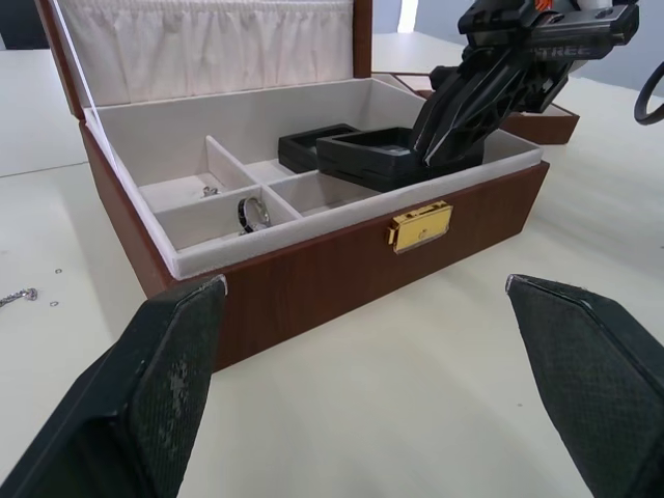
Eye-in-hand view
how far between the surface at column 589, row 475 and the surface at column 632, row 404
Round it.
Approximately 2 centimeters
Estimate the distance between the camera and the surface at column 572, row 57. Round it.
Approximately 18 centimeters
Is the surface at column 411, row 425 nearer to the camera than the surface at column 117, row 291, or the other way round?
The surface at column 411, row 425
